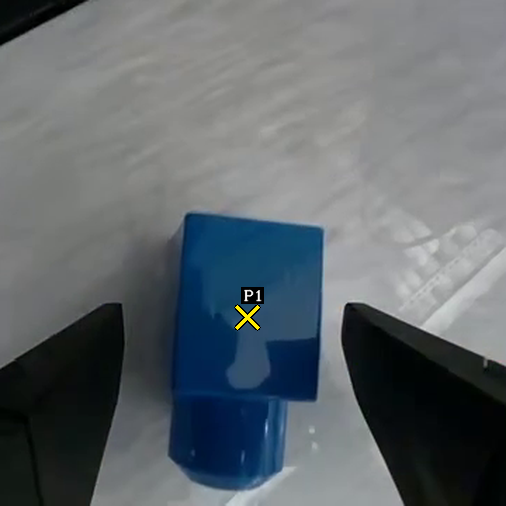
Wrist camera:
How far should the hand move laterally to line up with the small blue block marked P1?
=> 2 millimeters to the right
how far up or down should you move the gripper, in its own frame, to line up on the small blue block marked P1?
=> 9 millimeters up
